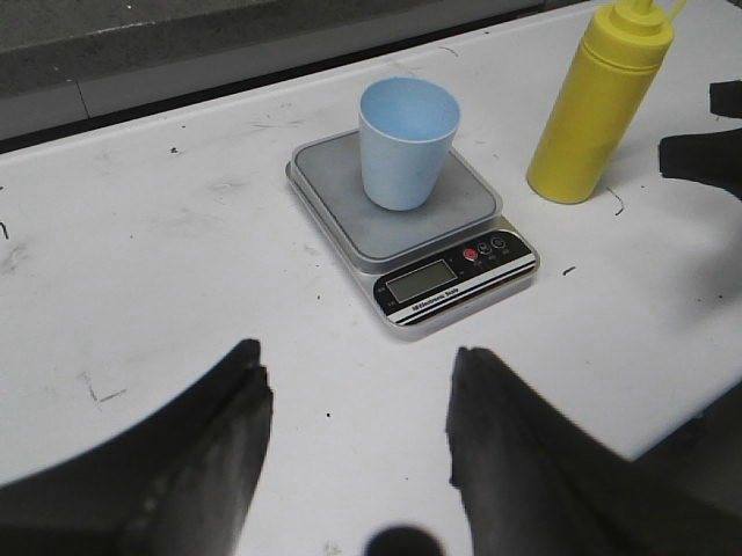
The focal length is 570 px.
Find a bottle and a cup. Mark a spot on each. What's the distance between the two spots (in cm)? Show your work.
Bottle: pixel (630, 34), depth ≈ 41.6 cm
Cup: pixel (410, 116), depth ≈ 45.1 cm
Difference across the image ≈ 16.4 cm
Depth difference = 45.1 - 41.6 = 3.5 cm
Straight-line distance = sqrt(difference across the image^2 + depth difference^2) = sqrt(16.4^2 + 3.5^2) = 16.8 cm
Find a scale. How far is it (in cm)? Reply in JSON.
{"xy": [438, 261], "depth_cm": 44.9}
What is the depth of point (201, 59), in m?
0.560
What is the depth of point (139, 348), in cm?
40.6
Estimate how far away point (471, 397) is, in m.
0.109
